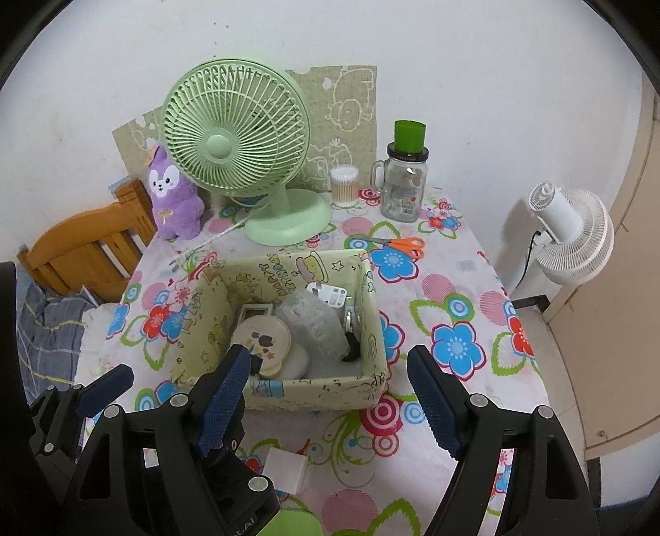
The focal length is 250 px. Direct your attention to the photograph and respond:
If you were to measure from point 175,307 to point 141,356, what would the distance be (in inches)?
4.10

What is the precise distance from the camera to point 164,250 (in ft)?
1.565

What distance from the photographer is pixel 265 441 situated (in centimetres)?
24.1

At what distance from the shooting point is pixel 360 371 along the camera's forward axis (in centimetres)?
28.3

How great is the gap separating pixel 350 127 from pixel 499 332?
462mm

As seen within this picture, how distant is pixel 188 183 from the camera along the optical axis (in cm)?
43.1

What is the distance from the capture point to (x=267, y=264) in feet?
0.955

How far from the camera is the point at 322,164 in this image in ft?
1.676

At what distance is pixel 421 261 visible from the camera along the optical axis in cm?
39.5

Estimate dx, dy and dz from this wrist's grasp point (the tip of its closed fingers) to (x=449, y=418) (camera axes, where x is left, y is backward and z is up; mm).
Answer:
(-38, 62, -8)

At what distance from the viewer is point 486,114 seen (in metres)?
0.401

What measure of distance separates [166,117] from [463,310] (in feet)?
1.645

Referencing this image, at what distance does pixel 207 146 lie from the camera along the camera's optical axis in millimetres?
258

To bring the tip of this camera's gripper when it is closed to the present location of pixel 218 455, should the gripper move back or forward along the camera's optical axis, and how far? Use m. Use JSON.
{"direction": "back", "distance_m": 0.053}

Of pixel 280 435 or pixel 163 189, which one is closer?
pixel 280 435

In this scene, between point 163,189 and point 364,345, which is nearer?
point 364,345

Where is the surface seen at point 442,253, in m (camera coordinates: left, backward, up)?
(-0.197, -0.405, 0.050)

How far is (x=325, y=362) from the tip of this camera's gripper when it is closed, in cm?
17.5

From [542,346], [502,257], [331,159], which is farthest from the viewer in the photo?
[542,346]

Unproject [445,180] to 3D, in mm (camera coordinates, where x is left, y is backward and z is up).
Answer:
(-292, -549, 254)

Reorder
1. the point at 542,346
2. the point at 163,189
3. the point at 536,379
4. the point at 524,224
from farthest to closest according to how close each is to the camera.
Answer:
the point at 542,346 → the point at 524,224 → the point at 163,189 → the point at 536,379

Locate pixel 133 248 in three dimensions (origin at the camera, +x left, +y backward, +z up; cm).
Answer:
(59.0, -59.8, 10.4)

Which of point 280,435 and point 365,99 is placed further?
point 365,99

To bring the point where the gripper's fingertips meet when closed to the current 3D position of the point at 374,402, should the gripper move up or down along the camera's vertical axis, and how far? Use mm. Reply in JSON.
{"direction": "down", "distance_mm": 85}

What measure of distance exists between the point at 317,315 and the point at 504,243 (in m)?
0.794

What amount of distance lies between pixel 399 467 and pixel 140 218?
2.369 ft

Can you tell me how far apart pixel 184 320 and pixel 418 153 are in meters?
0.410
